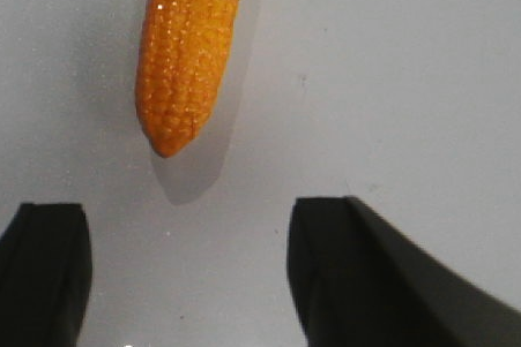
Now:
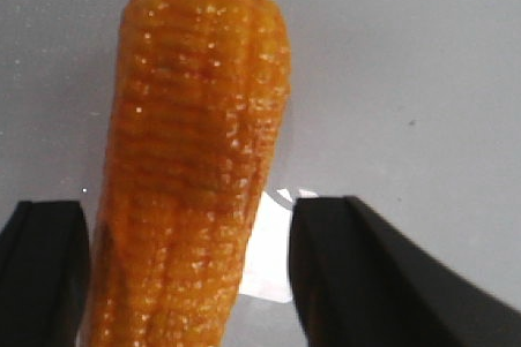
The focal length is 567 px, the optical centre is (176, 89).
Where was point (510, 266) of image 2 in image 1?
[403, 68]
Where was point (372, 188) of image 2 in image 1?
[310, 22]
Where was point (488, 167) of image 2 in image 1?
[378, 9]
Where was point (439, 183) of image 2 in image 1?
[350, 19]
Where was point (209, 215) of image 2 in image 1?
out of view
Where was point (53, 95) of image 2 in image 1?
out of view
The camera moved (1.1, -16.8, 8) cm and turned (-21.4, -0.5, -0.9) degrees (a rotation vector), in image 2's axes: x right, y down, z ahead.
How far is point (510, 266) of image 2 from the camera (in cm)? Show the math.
Same point in image 1: (403, 68)
Lens distortion: small
With the camera's turn undone = (403, 68) rotated by (21.4, 0.5, 0.9) degrees = (431, -154)
Parallax in y = -154 − 266 = -420 px
Pixels from centre = -154 − 89 = -243 px
Depth = (focal length × move down − pixels from centre × move ahead) ÷ parallax = (567 × (-16.8) − (-243) × 8) ÷ (-420) = (-9525.6 − (-1944)) ÷ (-420) = -7581.6 ÷ (-420) = 18.1 cm
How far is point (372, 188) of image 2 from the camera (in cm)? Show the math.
Same point in image 1: (310, 22)
Lens distortion: small
With the camera's turn undone = (310, 22) rotated by (21.4, 0.5, 0.9) degrees = (335, -212)
Parallax in y = -212 − 188 = -400 px
Pixels from centre = -212 − 89 = -301 px
Depth = (focal length × move down − pixels from centre × move ahead) ÷ parallax = (567 × (-16.8) − (-301) × 8) ÷ (-400) = (-9525.6 − (-2408)) ÷ (-400) = -7117.6 ÷ (-400) = 17.8 cm
